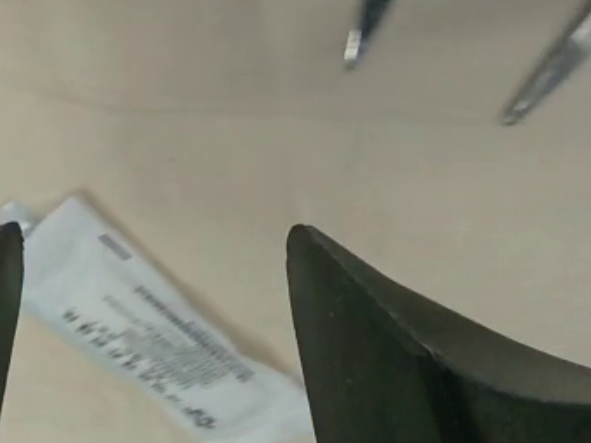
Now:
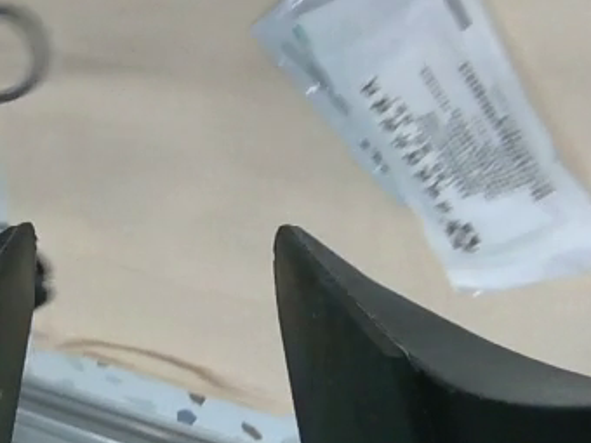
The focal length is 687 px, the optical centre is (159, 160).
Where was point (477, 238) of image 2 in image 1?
[211, 418]
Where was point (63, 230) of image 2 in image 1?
out of view
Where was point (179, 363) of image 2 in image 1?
out of view
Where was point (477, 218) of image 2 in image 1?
[203, 403]
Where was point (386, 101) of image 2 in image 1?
[88, 325]
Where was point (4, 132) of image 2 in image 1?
out of view
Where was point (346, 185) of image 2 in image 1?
[96, 382]
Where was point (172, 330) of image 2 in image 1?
out of view
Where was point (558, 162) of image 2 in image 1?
[247, 351]
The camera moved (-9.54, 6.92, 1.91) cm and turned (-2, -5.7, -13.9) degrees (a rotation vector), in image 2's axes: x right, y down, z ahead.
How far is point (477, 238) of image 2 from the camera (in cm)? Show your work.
Same point in image 1: (211, 418)
Lens distortion: small
Without the rotation = (211, 418) rotated by (2, 5.7, 13.9) degrees = (218, 406)
Shift in x = 218 - 477 = -259 px
Pixels from centre = 218 - 159 = 59 px
Depth = (focal length · move right - pixels from centre · move ahead) / shift = (687 · (-9.54) - 59 · 1.91) / (-259) = (-6553.98 - 112.69) / (-259) = -6666.67 / (-259) = 25.7 cm
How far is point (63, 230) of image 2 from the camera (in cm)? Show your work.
Same point in image 1: out of view, so can't triangulate
Depth by eye ≈ 37.7 cm
